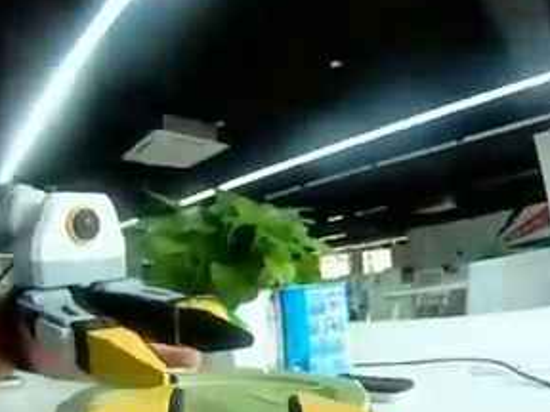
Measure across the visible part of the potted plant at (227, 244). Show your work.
True size ~ 20.3 cm
Endpoints: (210, 197), (249, 303)
Size in the image = sqrt((249 - 210)**2 + (303 - 197)**2) = 113 px
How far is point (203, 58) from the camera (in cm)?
313.0
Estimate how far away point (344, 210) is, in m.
5.998
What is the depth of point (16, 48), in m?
2.642
